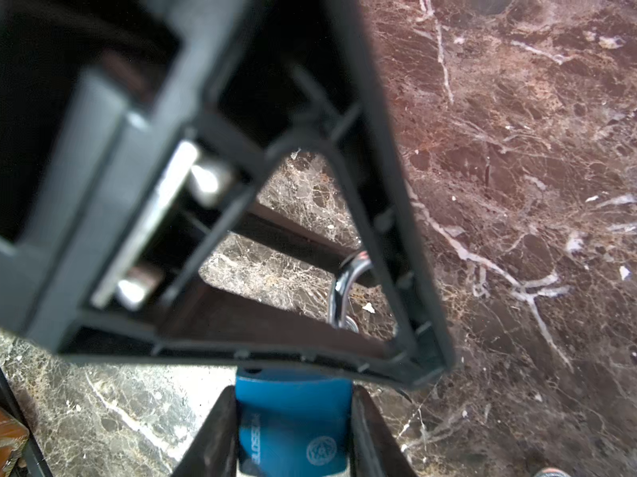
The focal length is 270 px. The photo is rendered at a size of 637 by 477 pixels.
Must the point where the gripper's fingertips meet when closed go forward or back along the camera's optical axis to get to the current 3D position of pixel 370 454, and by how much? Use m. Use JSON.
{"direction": "back", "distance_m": 0.030}

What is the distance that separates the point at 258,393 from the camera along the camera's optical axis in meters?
0.08

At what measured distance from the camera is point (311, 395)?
79 mm

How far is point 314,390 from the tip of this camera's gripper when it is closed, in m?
0.02

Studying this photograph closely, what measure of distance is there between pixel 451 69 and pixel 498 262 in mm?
162

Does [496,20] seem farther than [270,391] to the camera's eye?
Yes

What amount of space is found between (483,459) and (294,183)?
220mm

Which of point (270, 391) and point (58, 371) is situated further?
point (58, 371)

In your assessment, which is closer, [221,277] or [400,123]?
[221,277]

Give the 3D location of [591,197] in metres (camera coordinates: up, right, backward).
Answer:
(0.027, 0.191, -0.214)

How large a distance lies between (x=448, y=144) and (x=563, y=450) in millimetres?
204

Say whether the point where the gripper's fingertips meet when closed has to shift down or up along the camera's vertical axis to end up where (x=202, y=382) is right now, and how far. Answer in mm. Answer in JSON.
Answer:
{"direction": "down", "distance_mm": 50}

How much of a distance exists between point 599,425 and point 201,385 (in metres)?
0.26

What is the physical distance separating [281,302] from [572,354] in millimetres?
192

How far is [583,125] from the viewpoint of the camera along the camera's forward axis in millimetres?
229

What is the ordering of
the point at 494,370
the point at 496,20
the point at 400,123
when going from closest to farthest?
the point at 494,370 → the point at 400,123 → the point at 496,20

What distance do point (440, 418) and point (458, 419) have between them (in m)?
0.01

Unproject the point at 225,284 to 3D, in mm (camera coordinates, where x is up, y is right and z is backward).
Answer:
(-36, -78, -213)

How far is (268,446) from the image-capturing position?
0.08 meters

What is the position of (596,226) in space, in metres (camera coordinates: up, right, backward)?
(0.007, 0.190, -0.208)

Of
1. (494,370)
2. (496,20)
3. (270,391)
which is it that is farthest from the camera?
(496,20)

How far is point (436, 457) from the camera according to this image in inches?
6.84

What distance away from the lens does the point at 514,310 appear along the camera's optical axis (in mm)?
196

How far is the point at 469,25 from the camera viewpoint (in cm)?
26.4

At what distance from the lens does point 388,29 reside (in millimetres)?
271

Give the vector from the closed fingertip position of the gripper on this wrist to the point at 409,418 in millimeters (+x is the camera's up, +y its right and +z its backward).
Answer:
(-58, 70, -89)

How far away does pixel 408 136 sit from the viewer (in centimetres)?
23.8
